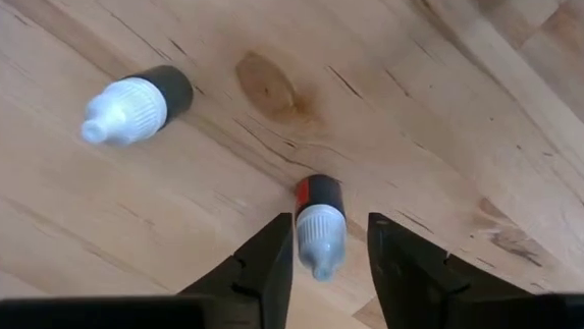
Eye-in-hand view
[INFO] Distance (pixel [112, 134], pixel [318, 195]) (centimetres): 6.8
[INFO] Distance (pixel [90, 124], pixel [540, 237]) (centimetres): 17.6
[INFO] estimated depth of pixel [540, 237] (centimetres): 14.2
[INFO] camera depth of pixel [318, 195] (centimetres): 12.0
[INFO] more distant of pixel [93, 183] / pixel [90, 124]: pixel [93, 183]
[INFO] sensor-to-pixel [352, 198] distance (centimetres): 13.8
[INFO] point-to-point distance pixel [352, 198]–pixel [533, 256] (centimetres): 8.9
[INFO] closer one (pixel [533, 256], pixel [112, 134]): pixel [112, 134]
